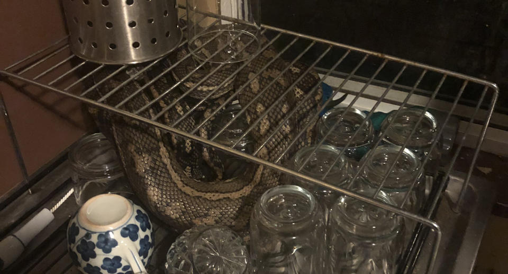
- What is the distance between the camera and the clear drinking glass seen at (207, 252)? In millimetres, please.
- 715 millimetres
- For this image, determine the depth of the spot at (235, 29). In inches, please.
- 36.5 inches
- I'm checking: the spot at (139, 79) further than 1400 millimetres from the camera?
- no
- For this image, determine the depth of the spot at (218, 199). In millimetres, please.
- 826 millimetres
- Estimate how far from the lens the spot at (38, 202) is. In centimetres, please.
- 86.7 centimetres
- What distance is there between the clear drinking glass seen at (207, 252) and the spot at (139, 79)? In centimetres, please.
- 27.4 centimetres
